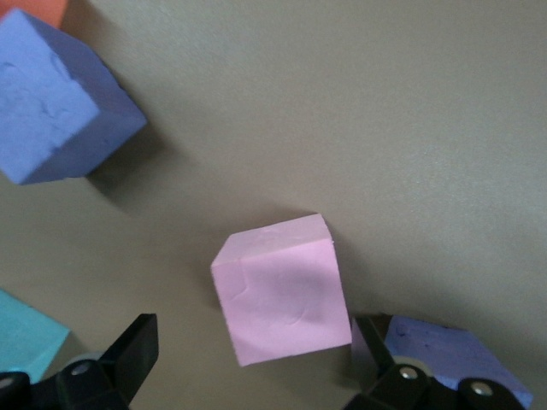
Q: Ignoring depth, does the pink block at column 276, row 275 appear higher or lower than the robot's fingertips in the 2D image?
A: Higher.
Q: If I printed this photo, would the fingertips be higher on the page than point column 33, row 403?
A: Yes.
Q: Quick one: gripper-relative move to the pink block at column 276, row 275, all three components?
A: Right 1.0 centimeters; up 2.9 centimeters; forward 0.3 centimeters.
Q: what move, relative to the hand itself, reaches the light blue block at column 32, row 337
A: Left 15.4 centimeters; down 3.0 centimeters; forward 5.5 centimeters.
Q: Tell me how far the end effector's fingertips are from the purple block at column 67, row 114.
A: 14.0 centimeters.
